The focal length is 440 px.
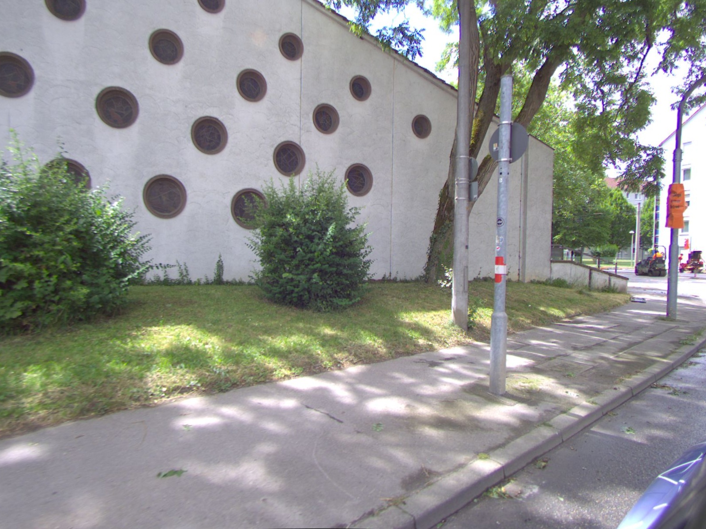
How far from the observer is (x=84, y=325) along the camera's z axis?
16.4 feet

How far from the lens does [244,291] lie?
8.39m

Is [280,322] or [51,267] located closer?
[51,267]

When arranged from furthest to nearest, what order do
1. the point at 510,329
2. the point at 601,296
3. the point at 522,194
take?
the point at 522,194
the point at 601,296
the point at 510,329

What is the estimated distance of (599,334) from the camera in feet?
27.0

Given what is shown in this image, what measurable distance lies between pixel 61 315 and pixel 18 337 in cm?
45

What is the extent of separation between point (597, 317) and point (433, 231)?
4.03 m

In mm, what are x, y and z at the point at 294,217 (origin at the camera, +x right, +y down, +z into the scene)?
(-958, -744, 7070)

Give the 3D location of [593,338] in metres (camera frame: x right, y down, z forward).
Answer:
(4.13, 1.23, 7.89)

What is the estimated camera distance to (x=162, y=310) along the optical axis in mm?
6144

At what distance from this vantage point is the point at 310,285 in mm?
7157

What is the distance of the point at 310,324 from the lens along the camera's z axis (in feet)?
20.9

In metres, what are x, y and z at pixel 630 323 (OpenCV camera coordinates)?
(5.80, 1.19, 9.67)

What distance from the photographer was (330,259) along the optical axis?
7235 millimetres

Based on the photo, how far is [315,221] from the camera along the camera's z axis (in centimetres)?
731

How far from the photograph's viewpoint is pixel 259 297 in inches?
303

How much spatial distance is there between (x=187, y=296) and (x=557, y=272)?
12474 millimetres

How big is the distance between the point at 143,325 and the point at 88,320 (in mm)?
660

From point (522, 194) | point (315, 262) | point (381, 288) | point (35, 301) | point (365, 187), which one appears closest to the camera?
point (35, 301)

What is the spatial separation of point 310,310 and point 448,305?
2.96 m

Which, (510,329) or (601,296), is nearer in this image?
(510,329)

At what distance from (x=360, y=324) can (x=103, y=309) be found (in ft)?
11.6
